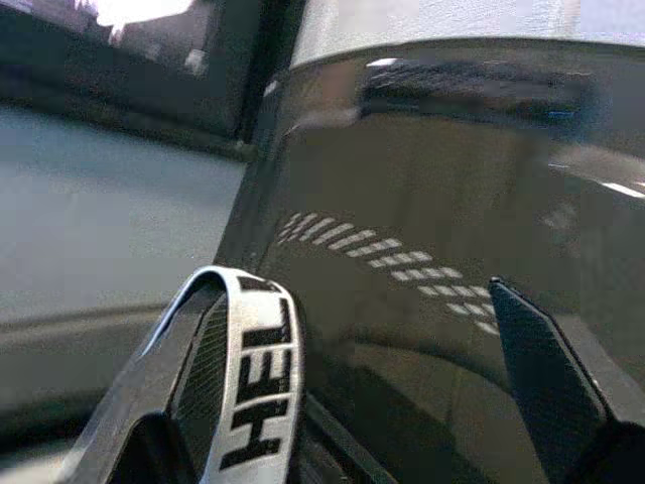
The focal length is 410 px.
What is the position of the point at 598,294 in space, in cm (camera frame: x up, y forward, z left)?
(-3.0, 21.3, -14.4)

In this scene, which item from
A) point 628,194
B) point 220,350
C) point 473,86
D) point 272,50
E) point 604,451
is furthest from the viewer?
point 272,50

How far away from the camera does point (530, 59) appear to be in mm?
245

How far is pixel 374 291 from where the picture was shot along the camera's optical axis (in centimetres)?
31.6

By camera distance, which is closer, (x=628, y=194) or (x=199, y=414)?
(x=199, y=414)

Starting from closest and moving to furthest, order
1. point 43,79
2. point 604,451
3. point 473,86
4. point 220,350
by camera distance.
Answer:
point 604,451
point 220,350
point 473,86
point 43,79

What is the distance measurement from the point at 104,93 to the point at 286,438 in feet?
1.710

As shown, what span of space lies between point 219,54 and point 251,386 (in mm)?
564

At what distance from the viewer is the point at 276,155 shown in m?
0.401

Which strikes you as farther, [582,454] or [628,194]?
[628,194]

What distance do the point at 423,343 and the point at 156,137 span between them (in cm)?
41.2

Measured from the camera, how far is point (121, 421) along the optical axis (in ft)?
0.214

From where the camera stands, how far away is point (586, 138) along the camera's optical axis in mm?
224

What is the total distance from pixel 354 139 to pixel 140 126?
1.043 ft

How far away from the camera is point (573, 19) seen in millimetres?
377

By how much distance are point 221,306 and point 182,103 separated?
529 millimetres

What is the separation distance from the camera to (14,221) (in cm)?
44.2

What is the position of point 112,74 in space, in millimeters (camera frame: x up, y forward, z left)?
(199, 496, 257)

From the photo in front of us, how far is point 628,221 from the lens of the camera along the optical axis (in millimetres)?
207

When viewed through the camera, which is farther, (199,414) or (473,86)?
(473,86)

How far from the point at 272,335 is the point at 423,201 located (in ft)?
0.682

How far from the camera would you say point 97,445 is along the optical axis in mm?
63

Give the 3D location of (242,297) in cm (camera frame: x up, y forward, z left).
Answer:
(-1.5, 10.2, 2.0)
